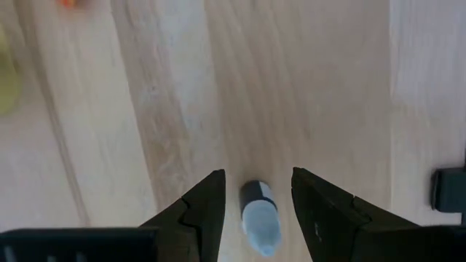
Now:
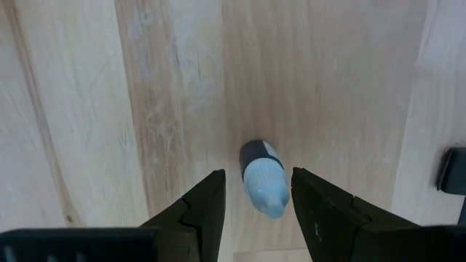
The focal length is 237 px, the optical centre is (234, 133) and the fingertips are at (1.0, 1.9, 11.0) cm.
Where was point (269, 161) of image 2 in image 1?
[264, 203]
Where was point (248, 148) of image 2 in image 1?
[246, 189]
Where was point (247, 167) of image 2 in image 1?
[245, 208]
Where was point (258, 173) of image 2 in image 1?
[254, 215]
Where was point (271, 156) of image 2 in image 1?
[266, 198]
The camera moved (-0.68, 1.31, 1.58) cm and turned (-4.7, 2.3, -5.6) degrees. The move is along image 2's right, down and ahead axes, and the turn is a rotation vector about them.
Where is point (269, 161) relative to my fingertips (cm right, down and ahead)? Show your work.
In image 1: (264, 203)
Lens distortion: small
With the camera's turn undone = (264, 203) rotated by (4.7, -2.3, 5.6) degrees = (248, 184)
Shift in y = 184 - 161 = 23 px
Pixels from centre = 184 - 133 = 51 px
Depth = (focal length * move down - pixels from centre * move ahead) / shift = (237 * 1.31 - 51 * 1.58) / 23 = (310.47 - 80.58) / 23 = 229.89 / 23 = 10.0 cm
Right of the camera = (x - centre x) * depth / focal length = (269 - 234) * 10.0 / 237 = 1.5 cm
Down from the camera = (y - centre y) * depth / focal length = (161 - 133) * 10.0 / 237 = 1.2 cm
Offset = (right, down, depth) - fingertips = (1.5, 1.2, 10.0) - (1.0, 1.9, 11.0) = (0.5, -0.7, -1.0) cm
Between the fingers? maybe
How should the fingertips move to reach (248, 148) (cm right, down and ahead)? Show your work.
In image 1: (246, 189)
Lens distortion: small
With the camera's turn undone = (246, 189) rotated by (4.7, -2.3, 5.6) degrees = (232, 169)
Shift in y = 169 - 148 = 21 px
Pixels from centre = 169 - 133 = 36 px
Depth = (focal length * move down - pixels from centre * move ahead) / shift = (237 * 1.31 - 36 * 1.58) / 21 = (310.47 - 56.88) / 21 = 253.59 / 21 = 12.1 cm
Right of the camera = (x - centre x) * depth / focal length = (248 - 234) * 12.1 / 237 = 0.7 cm
Down from the camera = (y - centre y) * depth / focal length = (148 - 133) * 12.1 / 237 = 0.8 cm
Offset = (right, down, depth) - fingertips = (0.7, 0.8, 12.1) - (1.0, 1.9, 11.0) = (-0.3, -1.1, 1.1) cm
Between the fingers? maybe
